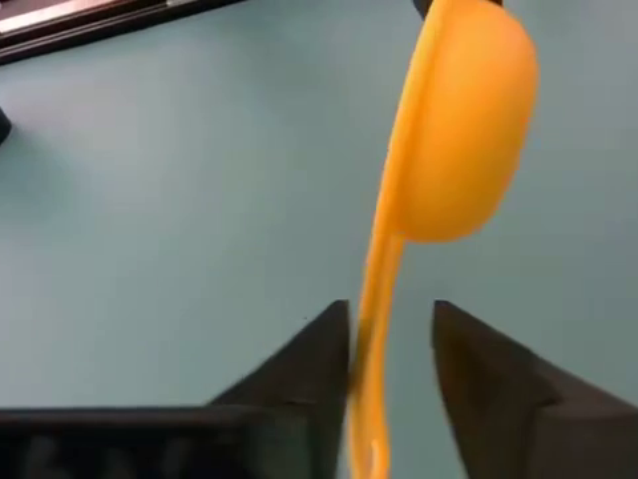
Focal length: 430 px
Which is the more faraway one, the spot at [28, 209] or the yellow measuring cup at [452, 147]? the spot at [28, 209]
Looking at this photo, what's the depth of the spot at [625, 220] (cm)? about 21.0 centimeters
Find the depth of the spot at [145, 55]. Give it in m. about 0.483 meters
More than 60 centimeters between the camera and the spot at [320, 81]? no
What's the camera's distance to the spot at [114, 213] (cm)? about 32.7 centimeters
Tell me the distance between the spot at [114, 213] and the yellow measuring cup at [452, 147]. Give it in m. about 0.308 meters
